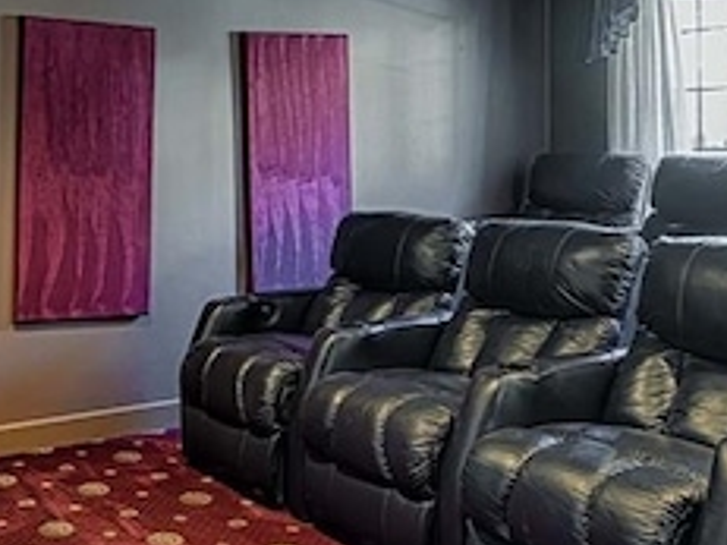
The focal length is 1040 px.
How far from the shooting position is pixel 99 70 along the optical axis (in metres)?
4.43

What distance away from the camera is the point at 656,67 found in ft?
19.3

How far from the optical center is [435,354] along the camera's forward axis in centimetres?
410

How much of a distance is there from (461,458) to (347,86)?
2.70 meters

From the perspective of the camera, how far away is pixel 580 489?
2.76m

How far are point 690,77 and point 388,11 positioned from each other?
160cm

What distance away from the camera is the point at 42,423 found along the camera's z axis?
14.7ft

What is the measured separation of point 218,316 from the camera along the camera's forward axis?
14.4 feet

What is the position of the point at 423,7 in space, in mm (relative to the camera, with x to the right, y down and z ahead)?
(323, -1470, 5806)

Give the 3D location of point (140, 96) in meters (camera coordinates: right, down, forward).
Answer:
(-1.02, -0.80, 4.60)

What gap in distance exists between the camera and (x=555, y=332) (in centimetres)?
387

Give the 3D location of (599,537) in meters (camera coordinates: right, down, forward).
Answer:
(0.52, 0.60, 2.69)

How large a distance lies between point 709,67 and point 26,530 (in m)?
4.12

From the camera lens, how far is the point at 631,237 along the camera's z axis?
3.85 m

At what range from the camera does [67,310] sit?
4479mm

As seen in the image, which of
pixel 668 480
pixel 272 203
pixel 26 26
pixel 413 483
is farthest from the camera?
pixel 272 203

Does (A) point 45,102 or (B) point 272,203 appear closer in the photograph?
(A) point 45,102

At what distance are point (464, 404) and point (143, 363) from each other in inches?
79.8

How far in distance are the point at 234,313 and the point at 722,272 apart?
1922mm

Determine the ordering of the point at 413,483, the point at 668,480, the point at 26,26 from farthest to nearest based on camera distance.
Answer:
1. the point at 26,26
2. the point at 413,483
3. the point at 668,480

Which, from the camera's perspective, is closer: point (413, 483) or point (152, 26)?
point (413, 483)

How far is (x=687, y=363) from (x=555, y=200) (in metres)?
2.56

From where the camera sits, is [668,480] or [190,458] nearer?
[668,480]
